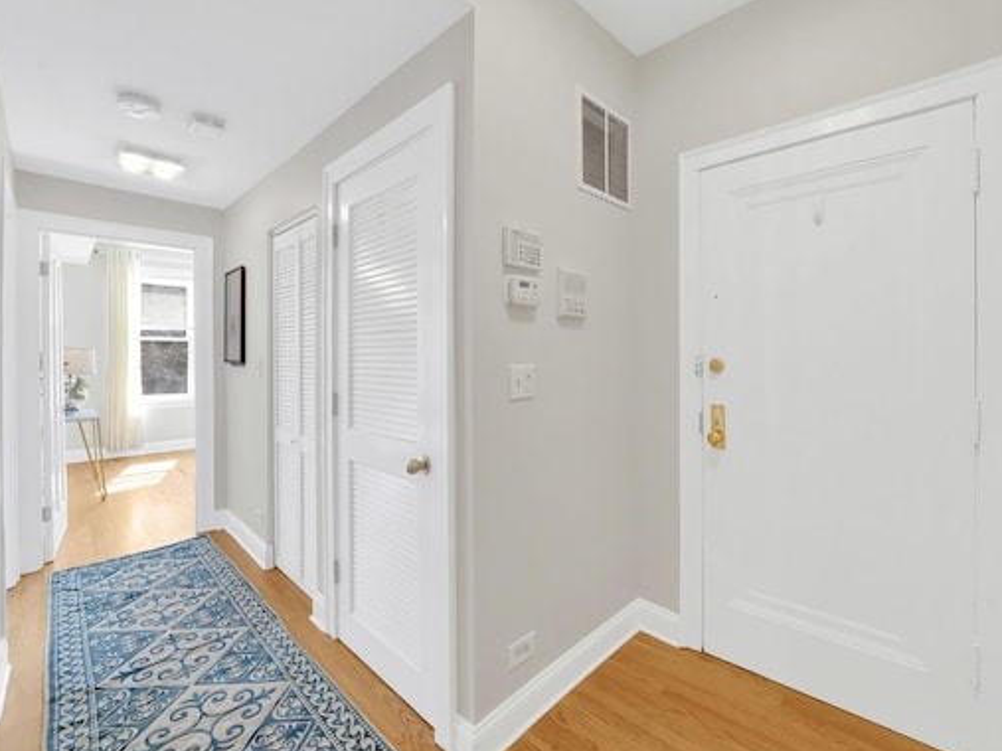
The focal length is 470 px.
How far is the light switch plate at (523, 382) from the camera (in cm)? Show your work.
Edge pixels: (521, 363), (521, 400)
Real size ≈ 12.0 cm
Size in the image = 400 - 363 = 37 px
Distance = focal length × real size / size in the image = 470 × 12.0 / 37 = 152.4 cm
